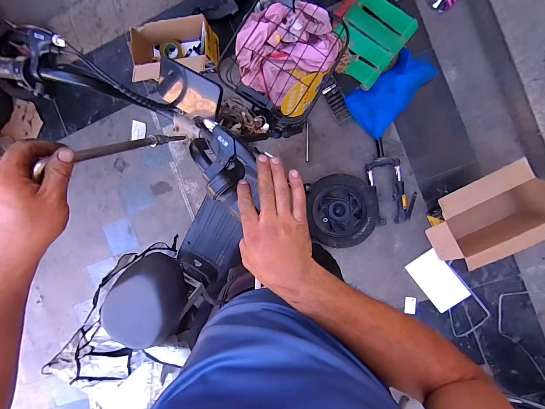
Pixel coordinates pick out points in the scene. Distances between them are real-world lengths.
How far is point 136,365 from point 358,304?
2.713 ft

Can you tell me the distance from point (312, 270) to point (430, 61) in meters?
1.536

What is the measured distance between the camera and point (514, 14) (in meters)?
1.178

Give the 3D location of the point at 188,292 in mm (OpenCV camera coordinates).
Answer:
(-329, 345, 1060)

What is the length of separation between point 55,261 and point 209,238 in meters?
1.382

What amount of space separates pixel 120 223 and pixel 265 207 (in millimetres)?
1653

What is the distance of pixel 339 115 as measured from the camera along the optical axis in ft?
4.679

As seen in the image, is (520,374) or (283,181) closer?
(283,181)

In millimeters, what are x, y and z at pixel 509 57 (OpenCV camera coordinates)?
(1018, -630, 1162)

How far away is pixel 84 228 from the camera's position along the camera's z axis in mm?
1848

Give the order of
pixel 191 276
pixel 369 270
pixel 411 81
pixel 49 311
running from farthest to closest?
pixel 49 311 > pixel 369 270 > pixel 411 81 > pixel 191 276

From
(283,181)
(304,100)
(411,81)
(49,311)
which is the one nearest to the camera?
(283,181)

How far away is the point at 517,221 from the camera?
48.21 inches

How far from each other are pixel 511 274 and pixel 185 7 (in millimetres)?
2272

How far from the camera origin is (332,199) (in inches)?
55.57

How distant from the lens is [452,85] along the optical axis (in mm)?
1321

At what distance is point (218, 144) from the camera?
386mm

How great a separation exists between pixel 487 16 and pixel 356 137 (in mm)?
725

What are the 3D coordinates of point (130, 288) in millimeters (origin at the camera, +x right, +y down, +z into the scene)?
(-415, 246, 795)

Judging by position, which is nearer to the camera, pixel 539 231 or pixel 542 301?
pixel 539 231

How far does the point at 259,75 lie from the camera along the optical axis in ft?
2.729

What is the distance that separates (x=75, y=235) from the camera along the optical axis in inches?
71.83

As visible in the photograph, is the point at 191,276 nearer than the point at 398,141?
Yes
